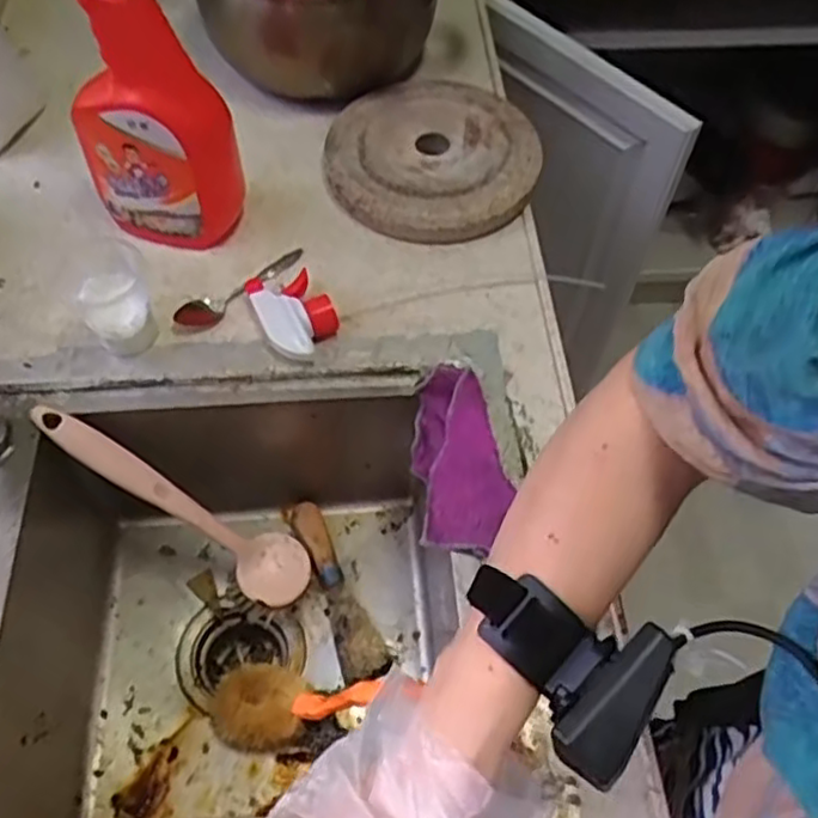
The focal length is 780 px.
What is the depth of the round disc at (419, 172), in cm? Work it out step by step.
Opposite edges: (323, 161), (542, 161)
Physical span parallel to the image plane ≈ 21.9 cm
Apparent span = 542 − 323 = 219 px
Distance from the camera = focal length × physical span / apparent span = 780 × 21.9 / 219 = 78.0 cm
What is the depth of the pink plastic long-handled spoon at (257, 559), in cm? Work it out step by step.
Opposite edges: (30, 418), (310, 574)
Physical span parallel to the image plane ≈ 27.2 cm
Apparent span = √((310 − 30)² + (574 − 418)²) = 321 px
Distance from the camera = focal length × physical span / apparent span = 780 × 27.2 / 321 = 66.1 cm
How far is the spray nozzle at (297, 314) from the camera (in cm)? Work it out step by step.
Opposite edges: (255, 277), (296, 360)
Physical span parallel to the image plane ≈ 7.8 cm
Apparent span = √((296 − 255)² + (360 − 277)²) = 93 px
Distance from the camera = focal length × physical span / apparent span = 780 × 7.8 / 93 = 65.4 cm
